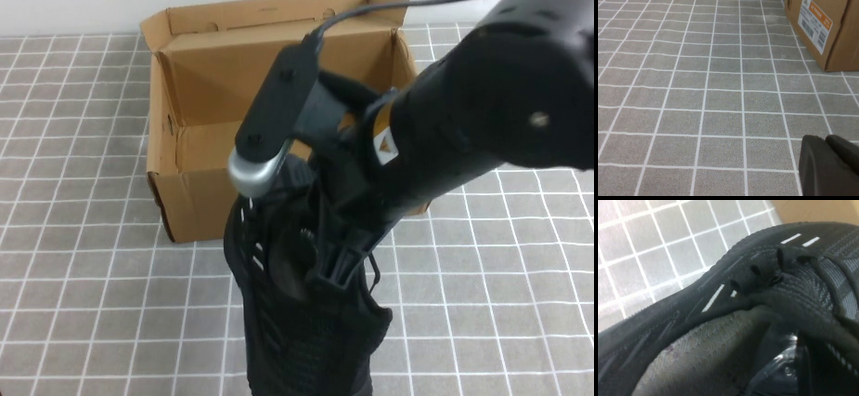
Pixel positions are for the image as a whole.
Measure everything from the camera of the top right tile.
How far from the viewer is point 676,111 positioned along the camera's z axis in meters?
0.29

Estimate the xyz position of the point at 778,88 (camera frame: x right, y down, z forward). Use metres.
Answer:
(0.068, -0.020, 0.328)

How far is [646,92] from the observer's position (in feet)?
1.03

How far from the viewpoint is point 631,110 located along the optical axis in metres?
0.29

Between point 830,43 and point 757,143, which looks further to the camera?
point 830,43

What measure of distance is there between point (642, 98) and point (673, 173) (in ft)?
0.38

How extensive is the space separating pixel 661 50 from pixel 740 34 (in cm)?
13.7

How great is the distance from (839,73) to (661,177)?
276mm

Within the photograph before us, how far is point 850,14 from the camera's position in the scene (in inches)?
11.73

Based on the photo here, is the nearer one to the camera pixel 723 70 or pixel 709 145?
pixel 709 145

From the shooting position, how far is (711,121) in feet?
0.93

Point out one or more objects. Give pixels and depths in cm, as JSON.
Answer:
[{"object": "label", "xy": [815, 22], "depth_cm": 37.5}, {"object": "box", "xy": [830, 36], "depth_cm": 33.2}]

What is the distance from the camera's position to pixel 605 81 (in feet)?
1.08

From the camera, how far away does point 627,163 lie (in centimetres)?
24.1

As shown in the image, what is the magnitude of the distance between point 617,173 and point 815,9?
0.34m

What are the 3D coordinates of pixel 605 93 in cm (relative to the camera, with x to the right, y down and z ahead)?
(-15.1, -1.2, 31.0)

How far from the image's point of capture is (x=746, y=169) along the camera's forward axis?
0.785 ft

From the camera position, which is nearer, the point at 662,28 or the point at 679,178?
the point at 679,178
